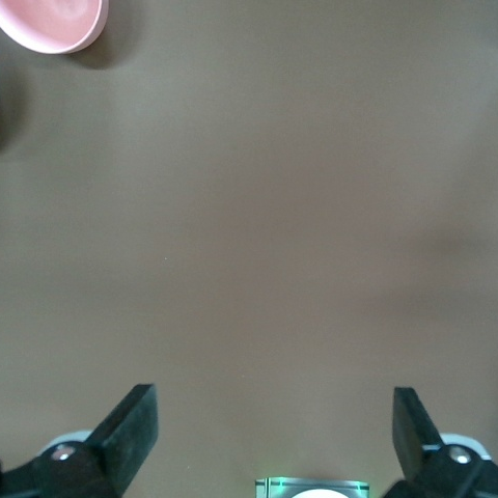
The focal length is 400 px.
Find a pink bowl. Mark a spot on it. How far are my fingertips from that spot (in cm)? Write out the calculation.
Where the fingertips would meet: pixel (279, 396), depth ≈ 16.4 cm
Pink bowl: pixel (50, 26), depth ≈ 49.7 cm
Ahead = object depth - fingertip depth = 49.7 - 16.4 = 33.3 cm
Right of the fingertips ≈ -30.8 cm
Down from the fingertips ≈ -34.0 cm
Straight-line distance = √(ahead² + right² + down²) = √(33.3² + (-30.8)² + (-34.0)²) = 56.7 cm
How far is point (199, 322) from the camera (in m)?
0.610
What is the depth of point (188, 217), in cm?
56.8
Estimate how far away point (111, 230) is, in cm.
57.5
